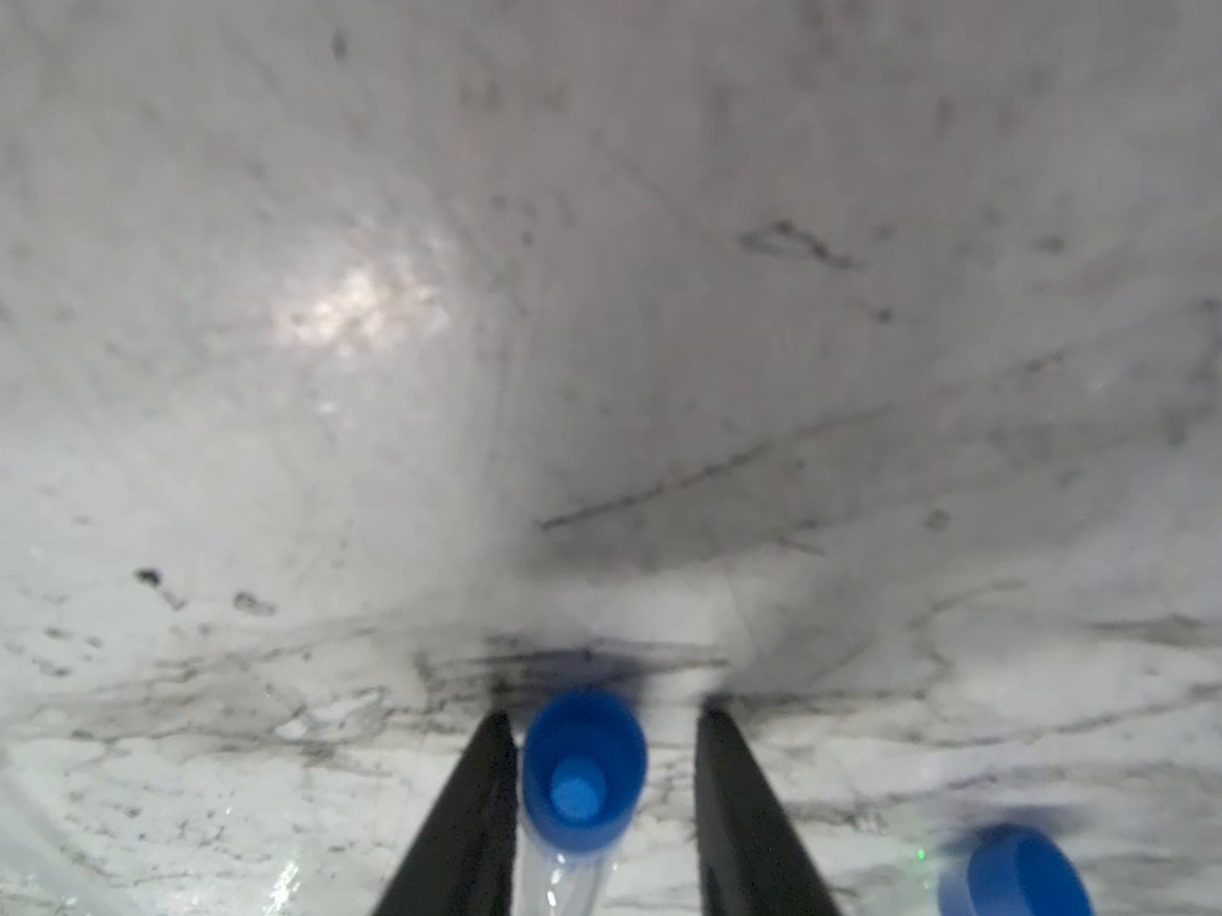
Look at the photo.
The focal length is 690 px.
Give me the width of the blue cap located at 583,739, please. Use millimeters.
Around 15 millimeters, I'd say.
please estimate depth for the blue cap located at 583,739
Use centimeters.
8.5 centimeters.
